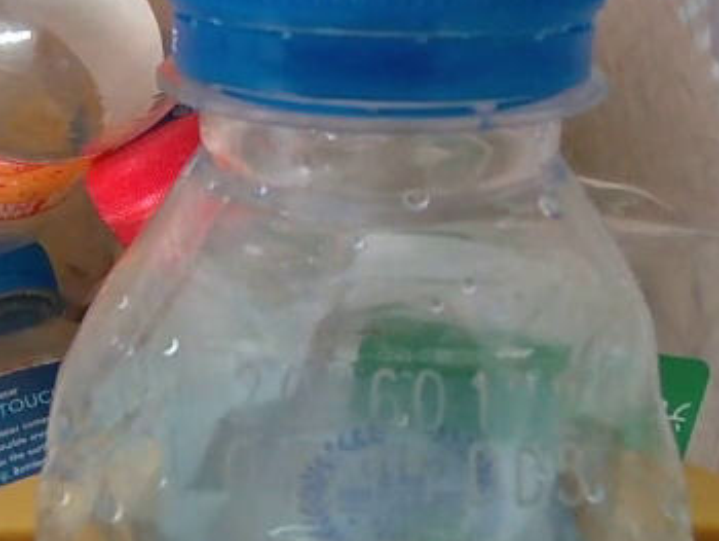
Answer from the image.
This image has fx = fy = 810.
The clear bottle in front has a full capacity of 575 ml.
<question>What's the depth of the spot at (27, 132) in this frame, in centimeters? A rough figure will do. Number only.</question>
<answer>14</answer>
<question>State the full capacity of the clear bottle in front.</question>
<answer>The clear bottle in front has a full capacity of 575 ml.</answer>
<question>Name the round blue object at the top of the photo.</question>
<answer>A bottle cap</answer>
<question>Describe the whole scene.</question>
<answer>A close-up shows the upper part of a transparent container with droplets on it and faint printed characters. Behind it are other see-through items, something shiny and red on the left, and a green patch with a white mark on the right. The background is a plain brownish-grey.</answer>
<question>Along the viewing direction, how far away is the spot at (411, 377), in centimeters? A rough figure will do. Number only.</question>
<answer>6</answer>
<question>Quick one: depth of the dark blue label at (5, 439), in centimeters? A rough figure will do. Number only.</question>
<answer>18</answer>
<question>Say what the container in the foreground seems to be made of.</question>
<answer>It seems to be made of clear plastic.</answer>
